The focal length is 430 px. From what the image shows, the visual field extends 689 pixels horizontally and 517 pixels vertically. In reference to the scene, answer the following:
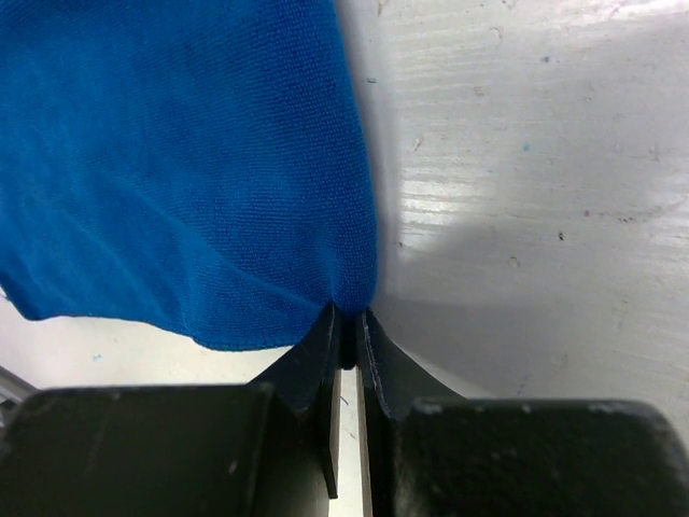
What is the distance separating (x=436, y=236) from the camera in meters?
0.127

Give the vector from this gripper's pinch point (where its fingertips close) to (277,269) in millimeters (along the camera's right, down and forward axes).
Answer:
(-27, -16, 8)

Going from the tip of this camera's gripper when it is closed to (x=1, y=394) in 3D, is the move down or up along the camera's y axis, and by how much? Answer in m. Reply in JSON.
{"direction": "down", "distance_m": 0.120}

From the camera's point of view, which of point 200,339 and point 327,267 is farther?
point 200,339

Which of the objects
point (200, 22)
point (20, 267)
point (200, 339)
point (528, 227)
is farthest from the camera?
point (20, 267)

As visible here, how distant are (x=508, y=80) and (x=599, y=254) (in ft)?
0.160

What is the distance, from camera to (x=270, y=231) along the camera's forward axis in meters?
0.153

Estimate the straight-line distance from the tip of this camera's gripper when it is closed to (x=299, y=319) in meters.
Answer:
0.024

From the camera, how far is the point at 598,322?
0.112m

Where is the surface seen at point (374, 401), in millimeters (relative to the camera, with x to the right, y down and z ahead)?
(3, 23, 71)

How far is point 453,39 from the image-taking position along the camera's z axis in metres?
0.105

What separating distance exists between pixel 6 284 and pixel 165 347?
0.426 feet

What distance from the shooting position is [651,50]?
0.284ft

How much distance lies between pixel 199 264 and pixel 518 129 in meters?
0.133

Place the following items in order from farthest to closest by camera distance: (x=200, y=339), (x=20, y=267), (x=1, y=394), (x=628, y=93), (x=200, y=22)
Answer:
(x=1, y=394) > (x=20, y=267) > (x=200, y=339) > (x=200, y=22) > (x=628, y=93)

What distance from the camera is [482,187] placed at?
11.5 cm

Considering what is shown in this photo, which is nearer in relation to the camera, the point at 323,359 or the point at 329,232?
the point at 323,359

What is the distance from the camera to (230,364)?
0.687ft

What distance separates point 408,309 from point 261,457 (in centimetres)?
10.8

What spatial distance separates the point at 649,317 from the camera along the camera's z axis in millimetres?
105

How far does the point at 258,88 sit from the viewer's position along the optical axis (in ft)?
0.437

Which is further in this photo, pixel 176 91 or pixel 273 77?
pixel 176 91

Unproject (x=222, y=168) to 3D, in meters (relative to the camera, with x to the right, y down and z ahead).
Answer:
(-0.048, -0.035, 0.155)

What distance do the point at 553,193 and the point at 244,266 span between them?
110 millimetres

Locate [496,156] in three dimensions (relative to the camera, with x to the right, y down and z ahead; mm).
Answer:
(37, -28, 110)

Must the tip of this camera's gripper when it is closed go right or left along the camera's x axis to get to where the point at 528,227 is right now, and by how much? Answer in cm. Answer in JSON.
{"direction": "right", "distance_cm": 4.8}
